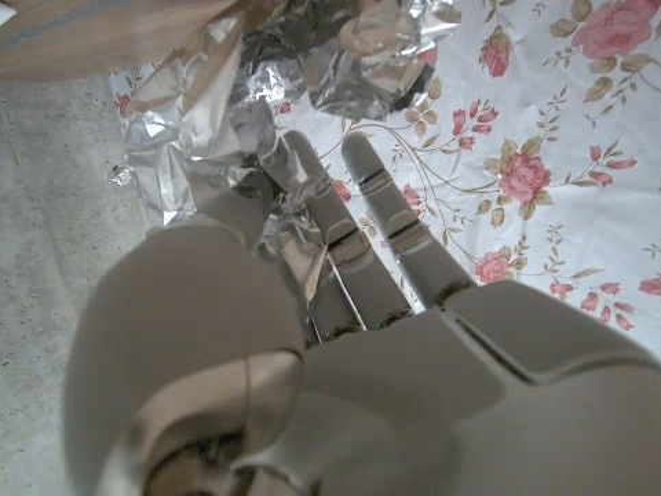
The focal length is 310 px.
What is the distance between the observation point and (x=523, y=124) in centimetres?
42.6

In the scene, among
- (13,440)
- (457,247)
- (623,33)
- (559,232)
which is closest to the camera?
(623,33)

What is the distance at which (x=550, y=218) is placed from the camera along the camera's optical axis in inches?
17.80

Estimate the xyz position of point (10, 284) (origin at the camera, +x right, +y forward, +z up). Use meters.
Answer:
(-0.750, 0.642, -0.078)

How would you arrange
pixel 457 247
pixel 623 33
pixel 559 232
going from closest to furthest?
pixel 623 33
pixel 559 232
pixel 457 247

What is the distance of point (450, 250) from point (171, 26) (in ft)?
1.660

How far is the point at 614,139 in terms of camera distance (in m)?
0.398

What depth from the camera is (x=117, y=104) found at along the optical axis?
28.44 inches

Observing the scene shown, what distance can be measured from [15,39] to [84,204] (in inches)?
20.27

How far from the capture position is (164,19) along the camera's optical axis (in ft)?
1.178

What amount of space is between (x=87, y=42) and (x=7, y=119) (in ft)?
1.403

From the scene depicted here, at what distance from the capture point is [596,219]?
17.02 inches

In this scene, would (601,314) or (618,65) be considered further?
(601,314)

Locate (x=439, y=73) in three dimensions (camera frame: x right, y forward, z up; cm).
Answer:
(14.7, 44.3, 22.0)

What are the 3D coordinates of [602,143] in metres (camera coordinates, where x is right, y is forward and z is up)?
(0.321, 0.404, 0.114)

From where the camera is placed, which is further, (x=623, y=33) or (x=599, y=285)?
(x=599, y=285)

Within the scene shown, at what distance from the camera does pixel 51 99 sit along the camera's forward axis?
0.689 metres

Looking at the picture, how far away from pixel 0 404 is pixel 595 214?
1200 mm

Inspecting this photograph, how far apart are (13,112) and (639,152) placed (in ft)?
3.630

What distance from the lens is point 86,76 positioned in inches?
27.90

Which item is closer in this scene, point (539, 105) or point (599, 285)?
point (539, 105)

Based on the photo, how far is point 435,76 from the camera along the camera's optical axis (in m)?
0.447

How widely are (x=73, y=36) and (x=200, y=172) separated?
0.451 metres
